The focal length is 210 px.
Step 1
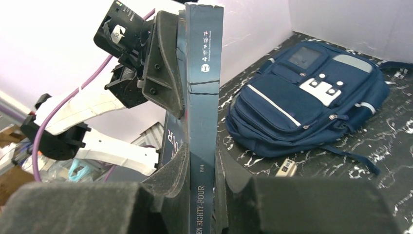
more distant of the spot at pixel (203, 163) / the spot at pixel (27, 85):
spot at pixel (27, 85)
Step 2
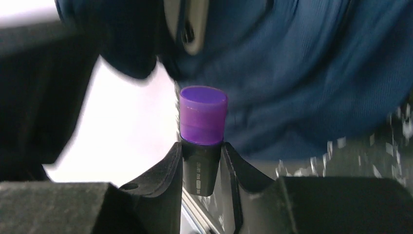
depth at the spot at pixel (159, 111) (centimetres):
55
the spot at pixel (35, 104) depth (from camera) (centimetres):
11
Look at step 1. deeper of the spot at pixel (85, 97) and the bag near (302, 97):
bag near (302, 97)
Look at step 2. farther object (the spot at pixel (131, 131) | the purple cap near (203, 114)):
spot at pixel (131, 131)
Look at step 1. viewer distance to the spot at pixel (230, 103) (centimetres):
75
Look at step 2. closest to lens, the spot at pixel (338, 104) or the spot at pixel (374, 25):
spot at pixel (374, 25)
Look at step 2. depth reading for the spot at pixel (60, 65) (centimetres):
11
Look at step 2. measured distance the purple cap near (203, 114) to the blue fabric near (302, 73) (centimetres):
6
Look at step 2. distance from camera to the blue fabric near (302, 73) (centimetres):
12
